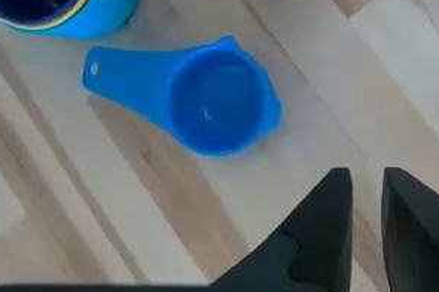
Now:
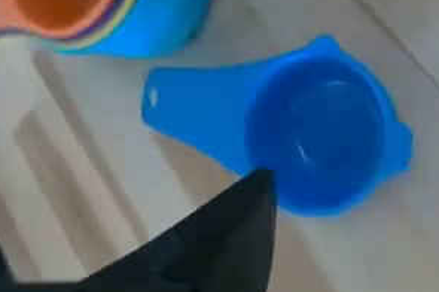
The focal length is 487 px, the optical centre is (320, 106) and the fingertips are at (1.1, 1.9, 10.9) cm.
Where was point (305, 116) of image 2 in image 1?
[210, 89]
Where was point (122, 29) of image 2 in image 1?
[73, 19]
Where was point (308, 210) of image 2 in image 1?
[207, 151]
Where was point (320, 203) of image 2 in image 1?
[216, 147]
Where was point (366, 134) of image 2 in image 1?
[251, 104]
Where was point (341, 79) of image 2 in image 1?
[237, 66]
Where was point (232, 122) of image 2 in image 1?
[158, 91]
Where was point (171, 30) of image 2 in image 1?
[110, 19]
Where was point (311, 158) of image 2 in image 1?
[212, 117]
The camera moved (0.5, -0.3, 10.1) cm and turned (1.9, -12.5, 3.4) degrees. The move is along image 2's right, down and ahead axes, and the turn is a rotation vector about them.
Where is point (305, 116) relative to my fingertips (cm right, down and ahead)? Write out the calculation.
Same point in image 1: (210, 89)
Lens distortion: small, but there's too little parallax to triangulate reliably
Depth by eye ≈ 18.3 cm
Right of the camera = (x − centre x) × depth ÷ focal length = (305 − 320) × 18.3 ÷ 487 = -0.6 cm
Down from the camera = (y − centre y) × depth ÷ focal length = (116 − 106) × 18.3 ÷ 487 = 0.4 cm
Offset = (right, down, depth) − fingertips = (-0.6, 0.4, 18.3) − (1.1, 1.9, 10.9) = (-1.7, -1.5, 7.4) cm
If I closed now, would that point be between the fingertips? no
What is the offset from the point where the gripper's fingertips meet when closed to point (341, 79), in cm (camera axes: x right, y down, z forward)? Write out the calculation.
Same point in image 1: (237, 66)
Lens distortion: small
With the camera's turn undone = (237, 66) rotated by (-1.9, 12.5, -3.4) degrees = (342, 84)
Shift in y = 84 − 79 = 5 px, too small to triangulate
Depth by eye ≈ 17.5 cm
Right of the camera = (x − centre x) × depth ÷ focal length = (341 − 320) × 17.5 ÷ 487 = 0.8 cm
Down from the camera = (y − centre y) × depth ÷ focal length = (79 − 106) × 17.5 ÷ 487 = -1.0 cm
Offset = (right, down, depth) − fingertips = (0.8, -1.0, 17.5) − (1.1, 1.9, 10.9) = (-0.3, -2.9, 6.6) cm
If I closed now, would that point be between the fingertips? no
